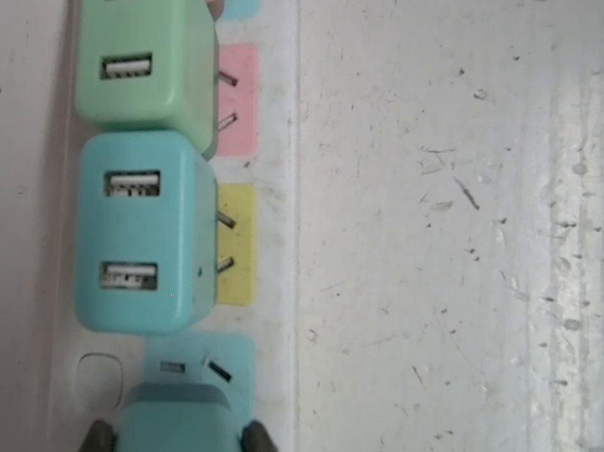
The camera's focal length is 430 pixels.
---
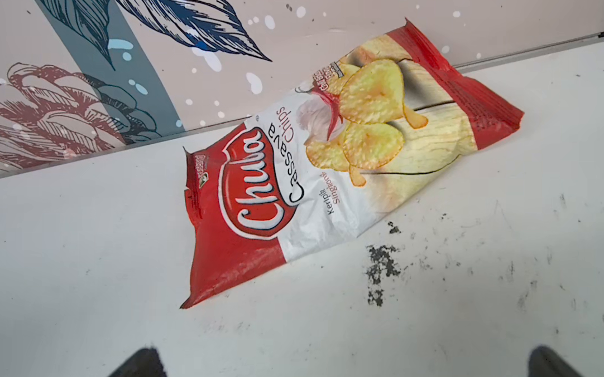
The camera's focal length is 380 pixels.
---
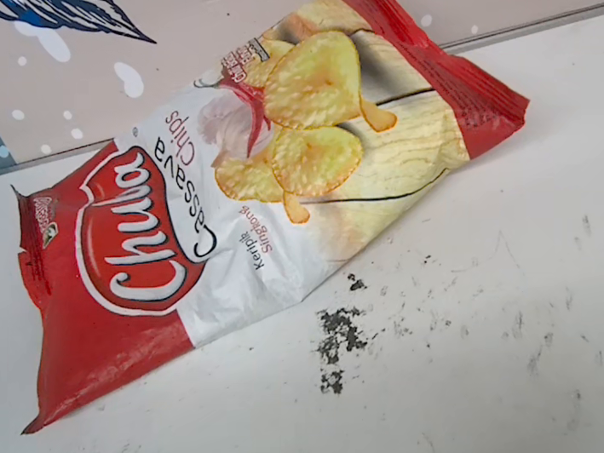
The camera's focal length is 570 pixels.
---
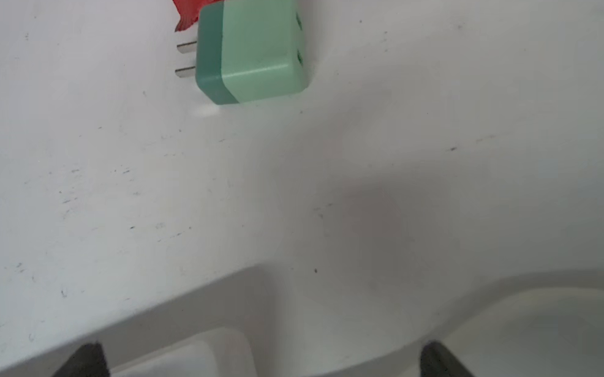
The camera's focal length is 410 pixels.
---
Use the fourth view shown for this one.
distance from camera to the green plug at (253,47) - 16.8 centimeters
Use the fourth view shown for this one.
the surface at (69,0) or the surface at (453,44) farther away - the surface at (69,0)
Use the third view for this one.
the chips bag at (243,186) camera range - 30.7 centimeters
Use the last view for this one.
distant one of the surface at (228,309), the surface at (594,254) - the surface at (228,309)
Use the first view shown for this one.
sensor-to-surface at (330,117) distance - 16.4 centimeters
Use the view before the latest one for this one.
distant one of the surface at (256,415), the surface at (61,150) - the surface at (61,150)
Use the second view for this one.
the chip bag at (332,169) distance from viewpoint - 29.6 centimeters
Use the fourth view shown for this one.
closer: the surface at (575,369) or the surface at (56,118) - the surface at (575,369)
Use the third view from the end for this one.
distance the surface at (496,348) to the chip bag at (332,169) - 15.7 centimeters
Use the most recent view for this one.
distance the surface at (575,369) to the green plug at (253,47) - 15.2 centimeters
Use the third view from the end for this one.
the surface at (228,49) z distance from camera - 45.6 centimeters
